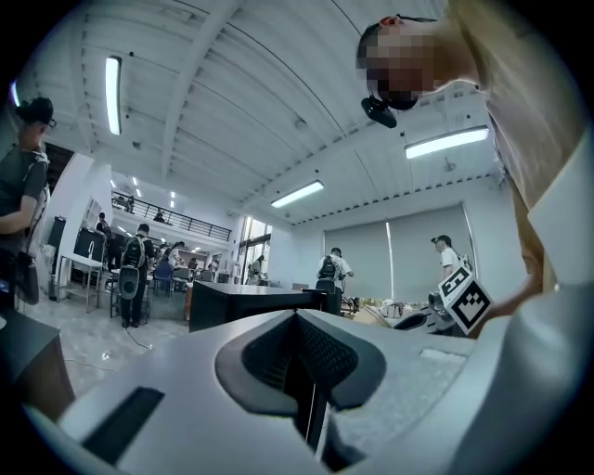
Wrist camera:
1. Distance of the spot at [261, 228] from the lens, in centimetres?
535.9 centimetres
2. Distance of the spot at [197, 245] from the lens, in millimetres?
4639 millimetres
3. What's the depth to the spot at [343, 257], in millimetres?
3607 millimetres
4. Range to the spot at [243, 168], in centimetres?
226.6 centimetres
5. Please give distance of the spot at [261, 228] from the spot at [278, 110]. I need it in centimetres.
435.5 centimetres
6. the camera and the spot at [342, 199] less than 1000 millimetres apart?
no
